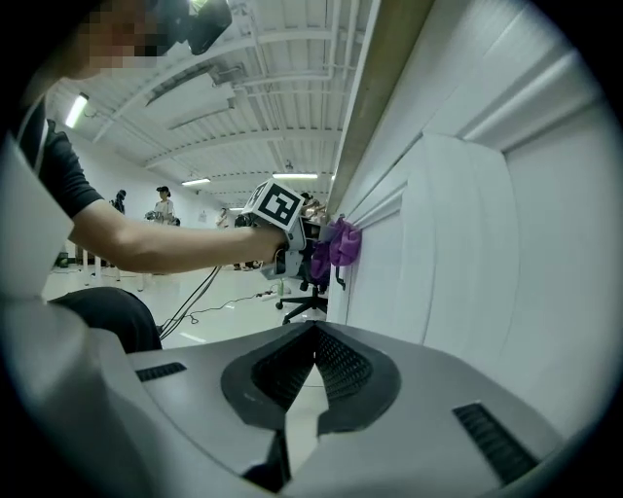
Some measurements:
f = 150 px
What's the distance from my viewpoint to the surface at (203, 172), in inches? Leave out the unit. 146.0
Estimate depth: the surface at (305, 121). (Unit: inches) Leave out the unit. 85.7
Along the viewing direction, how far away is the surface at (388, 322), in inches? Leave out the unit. 5.4
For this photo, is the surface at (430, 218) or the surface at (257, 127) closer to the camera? surface at (430, 218)
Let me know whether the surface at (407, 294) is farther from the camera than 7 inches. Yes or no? No.
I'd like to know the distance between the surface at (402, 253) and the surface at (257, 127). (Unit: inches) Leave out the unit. 137.1
